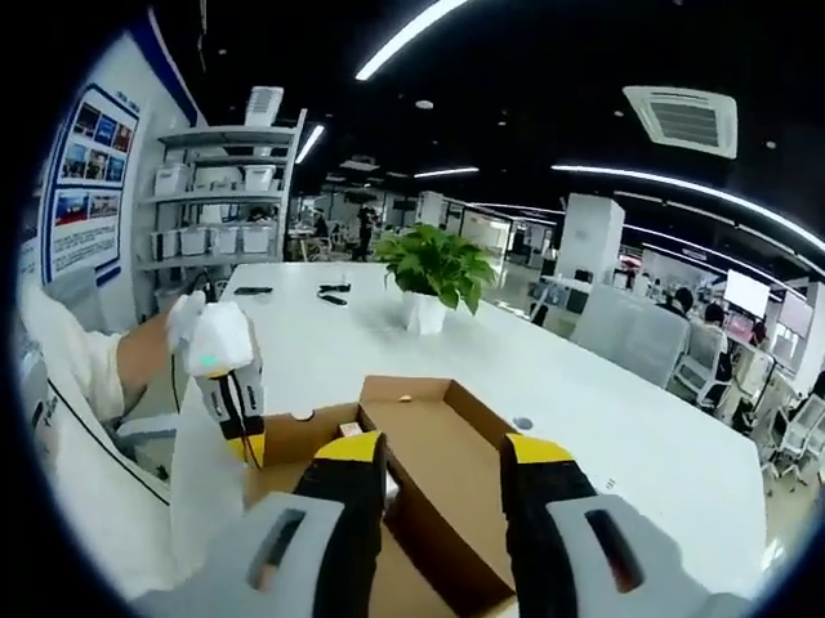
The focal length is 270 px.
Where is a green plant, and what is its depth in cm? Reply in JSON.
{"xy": [433, 263], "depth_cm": 74.1}
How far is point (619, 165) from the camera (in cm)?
259.3
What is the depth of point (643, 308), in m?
0.813
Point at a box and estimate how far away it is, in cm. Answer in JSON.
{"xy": [465, 540], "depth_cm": 16.7}
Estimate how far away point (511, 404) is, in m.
0.532
